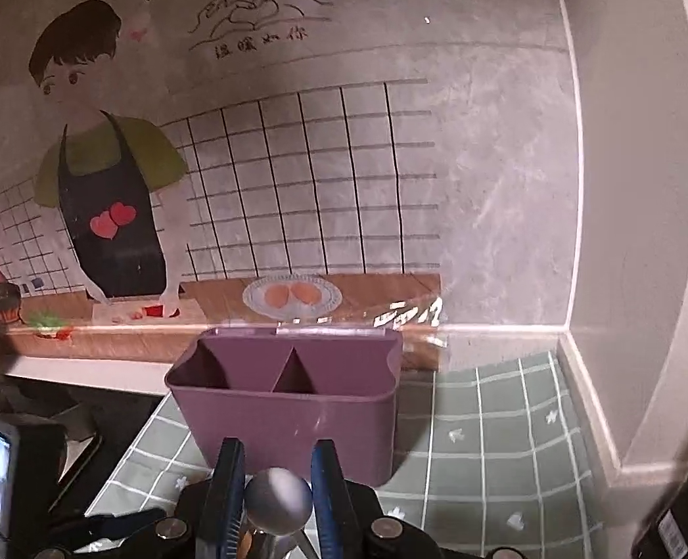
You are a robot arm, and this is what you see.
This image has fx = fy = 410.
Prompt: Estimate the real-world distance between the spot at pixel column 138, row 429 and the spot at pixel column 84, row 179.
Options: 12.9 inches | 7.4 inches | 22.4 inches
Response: 12.9 inches

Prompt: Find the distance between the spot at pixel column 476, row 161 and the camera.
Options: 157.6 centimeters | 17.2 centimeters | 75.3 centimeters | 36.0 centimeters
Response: 36.0 centimeters

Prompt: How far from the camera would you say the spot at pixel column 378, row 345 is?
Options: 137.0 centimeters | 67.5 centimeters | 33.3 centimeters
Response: 33.3 centimeters

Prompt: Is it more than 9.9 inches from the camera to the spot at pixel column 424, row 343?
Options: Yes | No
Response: Yes

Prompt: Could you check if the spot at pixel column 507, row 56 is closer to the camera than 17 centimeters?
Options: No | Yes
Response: No

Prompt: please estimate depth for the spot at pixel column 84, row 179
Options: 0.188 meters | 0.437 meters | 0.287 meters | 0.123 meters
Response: 0.437 meters

